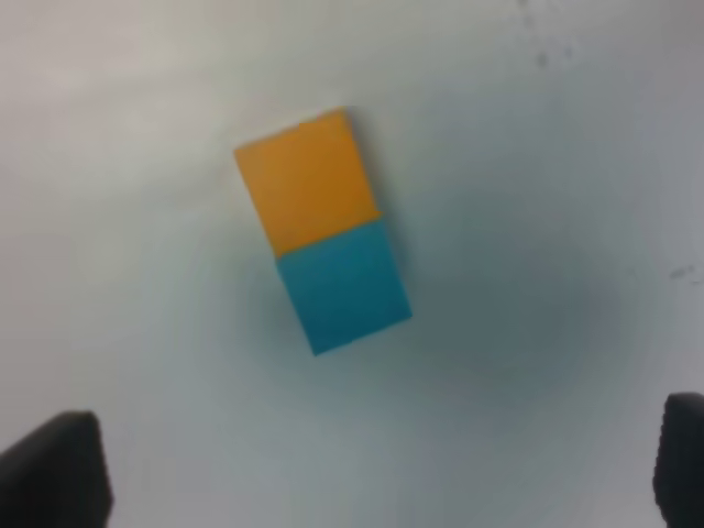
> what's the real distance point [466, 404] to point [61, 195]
7.3 inches.
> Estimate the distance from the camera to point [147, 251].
10.2 inches.
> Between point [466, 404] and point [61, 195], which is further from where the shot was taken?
Point [466, 404].
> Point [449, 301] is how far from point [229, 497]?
5.0 inches.
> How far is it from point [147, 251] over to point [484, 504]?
7.3 inches.
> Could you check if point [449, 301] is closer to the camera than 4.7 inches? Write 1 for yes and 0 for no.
0
